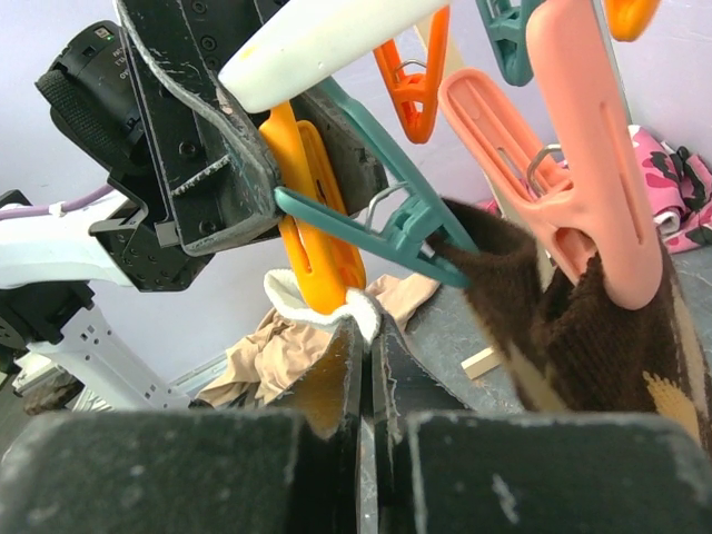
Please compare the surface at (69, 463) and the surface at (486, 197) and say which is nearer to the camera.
the surface at (69, 463)
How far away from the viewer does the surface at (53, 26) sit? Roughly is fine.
66 centimeters
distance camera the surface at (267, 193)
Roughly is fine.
13 centimeters
